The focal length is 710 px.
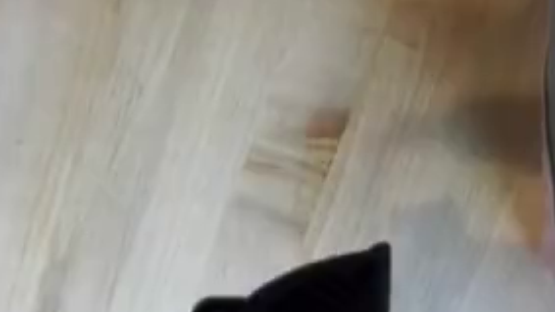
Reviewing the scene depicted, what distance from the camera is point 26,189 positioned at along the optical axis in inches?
17.57

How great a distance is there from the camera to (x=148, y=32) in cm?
41.8

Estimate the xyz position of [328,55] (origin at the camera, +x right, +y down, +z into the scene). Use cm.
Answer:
(2.8, -5.2, 38.0)

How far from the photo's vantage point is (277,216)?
38.9 cm

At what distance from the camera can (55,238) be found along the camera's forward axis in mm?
439

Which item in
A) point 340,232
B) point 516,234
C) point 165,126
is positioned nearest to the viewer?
point 516,234

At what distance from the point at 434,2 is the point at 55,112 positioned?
0.735 ft

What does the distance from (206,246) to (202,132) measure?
0.205 feet

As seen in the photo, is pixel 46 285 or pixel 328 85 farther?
pixel 46 285

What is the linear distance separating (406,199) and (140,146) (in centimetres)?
15.4

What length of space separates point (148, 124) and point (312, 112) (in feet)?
0.315

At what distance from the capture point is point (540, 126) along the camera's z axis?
0.340 m

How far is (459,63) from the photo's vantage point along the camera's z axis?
1.165ft

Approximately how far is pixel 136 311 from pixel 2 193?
0.353 feet

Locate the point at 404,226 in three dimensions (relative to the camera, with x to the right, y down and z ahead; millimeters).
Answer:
(66, 36, 363)

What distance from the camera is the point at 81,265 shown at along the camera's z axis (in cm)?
43.3

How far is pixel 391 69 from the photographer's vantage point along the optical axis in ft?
1.207

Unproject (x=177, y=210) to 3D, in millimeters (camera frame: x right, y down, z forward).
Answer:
(-54, 31, 411)

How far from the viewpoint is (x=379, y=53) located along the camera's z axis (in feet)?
1.215

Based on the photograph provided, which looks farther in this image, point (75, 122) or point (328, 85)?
point (75, 122)

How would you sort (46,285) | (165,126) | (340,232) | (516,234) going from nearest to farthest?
(516,234)
(340,232)
(165,126)
(46,285)

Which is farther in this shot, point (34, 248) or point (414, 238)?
point (34, 248)

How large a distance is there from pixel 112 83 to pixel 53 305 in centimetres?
13.4
